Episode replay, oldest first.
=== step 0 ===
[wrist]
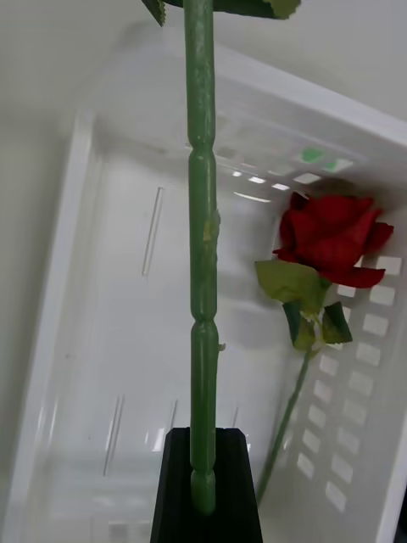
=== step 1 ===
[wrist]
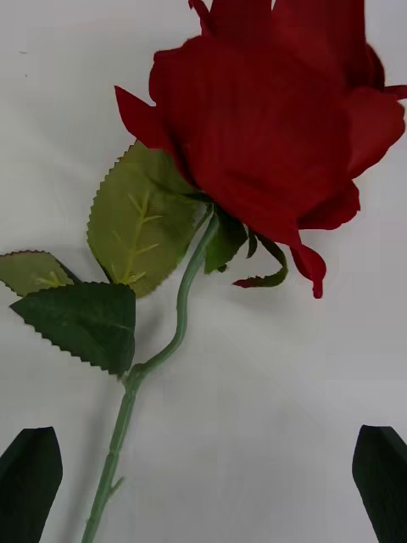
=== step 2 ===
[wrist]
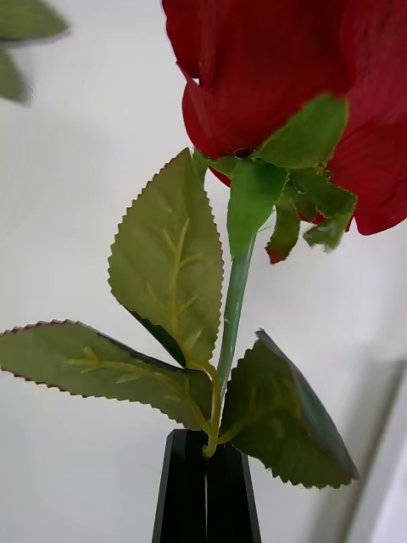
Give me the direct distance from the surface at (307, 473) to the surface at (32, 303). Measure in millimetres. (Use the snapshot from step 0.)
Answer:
292 millimetres
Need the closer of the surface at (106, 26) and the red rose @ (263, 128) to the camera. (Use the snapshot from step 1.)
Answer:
The red rose @ (263, 128)
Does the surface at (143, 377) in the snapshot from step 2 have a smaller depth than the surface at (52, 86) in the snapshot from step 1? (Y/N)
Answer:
Y
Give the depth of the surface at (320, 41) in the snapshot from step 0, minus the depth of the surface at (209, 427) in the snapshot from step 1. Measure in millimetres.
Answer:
138 millimetres
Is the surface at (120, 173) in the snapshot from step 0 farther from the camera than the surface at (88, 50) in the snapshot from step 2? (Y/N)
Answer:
Y
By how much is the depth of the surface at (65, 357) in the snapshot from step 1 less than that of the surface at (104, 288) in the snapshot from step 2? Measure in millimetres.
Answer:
87 millimetres
